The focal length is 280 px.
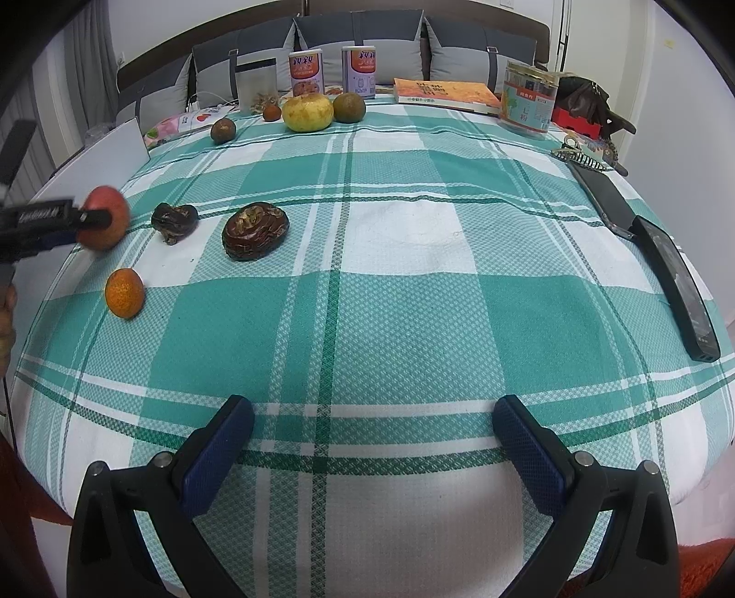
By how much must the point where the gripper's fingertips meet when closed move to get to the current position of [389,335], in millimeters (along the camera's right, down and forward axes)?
(7, -28, 0)

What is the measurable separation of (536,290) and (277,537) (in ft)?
0.581

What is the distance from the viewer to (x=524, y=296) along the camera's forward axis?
14.3 centimetres

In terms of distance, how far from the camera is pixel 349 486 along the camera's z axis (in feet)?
0.300

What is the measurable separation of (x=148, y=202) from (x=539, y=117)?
557mm

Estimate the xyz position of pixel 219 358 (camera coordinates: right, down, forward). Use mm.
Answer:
(-74, 21, 122)

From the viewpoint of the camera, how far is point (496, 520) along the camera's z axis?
3.14 inches

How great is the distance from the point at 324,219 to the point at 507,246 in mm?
123

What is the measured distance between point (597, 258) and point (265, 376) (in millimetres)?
238

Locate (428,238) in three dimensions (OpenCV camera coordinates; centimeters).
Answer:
(3.5, -4.9, 17.0)

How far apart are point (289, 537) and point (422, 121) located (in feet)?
1.480

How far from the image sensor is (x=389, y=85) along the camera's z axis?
972mm

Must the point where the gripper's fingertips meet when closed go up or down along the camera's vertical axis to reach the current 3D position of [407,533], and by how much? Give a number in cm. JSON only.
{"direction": "down", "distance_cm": 4.3}

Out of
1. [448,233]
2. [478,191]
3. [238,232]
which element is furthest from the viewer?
[478,191]

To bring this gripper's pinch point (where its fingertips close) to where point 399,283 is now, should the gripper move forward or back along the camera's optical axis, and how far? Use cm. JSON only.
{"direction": "forward", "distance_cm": 1.9}

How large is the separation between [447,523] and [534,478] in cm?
3.8

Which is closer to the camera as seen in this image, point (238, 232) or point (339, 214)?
point (238, 232)

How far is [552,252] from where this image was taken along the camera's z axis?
16.5 cm

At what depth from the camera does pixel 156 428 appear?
0.323 feet

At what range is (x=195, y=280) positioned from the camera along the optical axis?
0.503 feet

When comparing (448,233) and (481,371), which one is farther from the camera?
(448,233)

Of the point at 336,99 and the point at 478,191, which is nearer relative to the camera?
the point at 478,191

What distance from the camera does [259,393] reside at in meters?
0.112

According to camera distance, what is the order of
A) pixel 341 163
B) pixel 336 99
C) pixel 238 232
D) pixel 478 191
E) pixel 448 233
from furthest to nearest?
1. pixel 336 99
2. pixel 341 163
3. pixel 478 191
4. pixel 448 233
5. pixel 238 232

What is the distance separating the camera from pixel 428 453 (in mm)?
99

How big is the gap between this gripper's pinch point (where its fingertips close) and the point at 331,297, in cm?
5.2

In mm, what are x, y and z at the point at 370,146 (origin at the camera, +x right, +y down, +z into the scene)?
(-1, -181, 264)
